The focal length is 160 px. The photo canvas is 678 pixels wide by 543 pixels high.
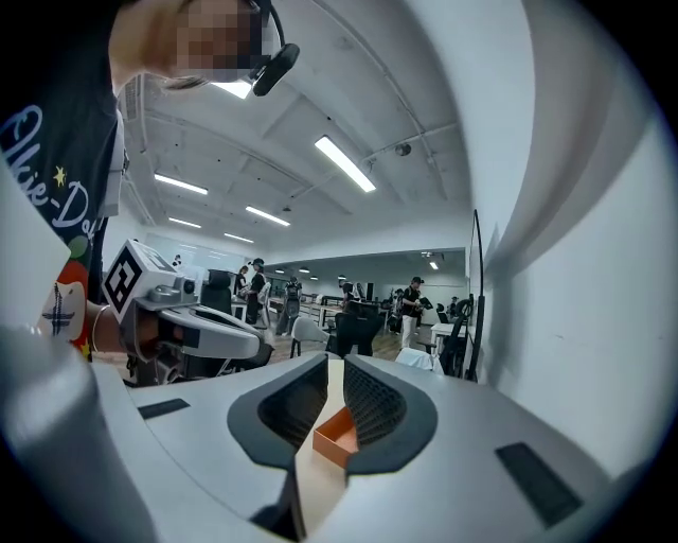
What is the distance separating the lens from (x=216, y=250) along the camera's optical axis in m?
5.22

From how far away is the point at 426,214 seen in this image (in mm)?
2986

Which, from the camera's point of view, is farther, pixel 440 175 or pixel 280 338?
pixel 280 338

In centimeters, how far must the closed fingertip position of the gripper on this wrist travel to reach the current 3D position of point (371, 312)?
154.7

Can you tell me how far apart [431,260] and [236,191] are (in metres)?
6.53

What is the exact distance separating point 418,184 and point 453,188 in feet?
2.18

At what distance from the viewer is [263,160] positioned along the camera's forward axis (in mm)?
2531

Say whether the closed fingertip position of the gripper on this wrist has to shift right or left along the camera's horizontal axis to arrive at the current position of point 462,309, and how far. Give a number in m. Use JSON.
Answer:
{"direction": "right", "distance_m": 1.209}

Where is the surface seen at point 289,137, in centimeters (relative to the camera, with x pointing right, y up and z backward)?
(-76.1, 225.5, -210.4)

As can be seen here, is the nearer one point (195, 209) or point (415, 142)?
point (415, 142)

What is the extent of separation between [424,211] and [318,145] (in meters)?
2.50

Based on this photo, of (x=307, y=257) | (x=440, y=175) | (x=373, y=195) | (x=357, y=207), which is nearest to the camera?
(x=440, y=175)

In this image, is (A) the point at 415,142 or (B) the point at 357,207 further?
(B) the point at 357,207

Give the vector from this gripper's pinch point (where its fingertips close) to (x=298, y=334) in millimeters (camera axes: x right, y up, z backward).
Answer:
(-416, -624, -1597)

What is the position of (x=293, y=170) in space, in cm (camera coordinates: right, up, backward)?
(-86.4, 214.0, -289.5)

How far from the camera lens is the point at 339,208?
4.47 m

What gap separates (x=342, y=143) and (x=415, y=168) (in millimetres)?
1299

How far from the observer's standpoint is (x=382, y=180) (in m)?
2.79

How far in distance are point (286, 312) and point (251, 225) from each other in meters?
4.29

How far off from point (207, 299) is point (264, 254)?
527.9cm

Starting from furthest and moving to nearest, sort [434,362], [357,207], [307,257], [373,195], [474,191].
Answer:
[307,257]
[357,207]
[373,195]
[474,191]
[434,362]

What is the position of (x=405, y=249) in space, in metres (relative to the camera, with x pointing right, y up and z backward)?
(1.473, 0.521, -3.222)

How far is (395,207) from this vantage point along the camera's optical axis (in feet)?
11.43

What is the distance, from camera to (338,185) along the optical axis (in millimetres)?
3282

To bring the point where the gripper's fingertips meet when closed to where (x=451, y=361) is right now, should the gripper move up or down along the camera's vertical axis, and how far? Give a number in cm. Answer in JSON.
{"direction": "down", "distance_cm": 75.4}

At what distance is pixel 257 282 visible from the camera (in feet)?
8.57

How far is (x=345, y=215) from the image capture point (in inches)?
175.24
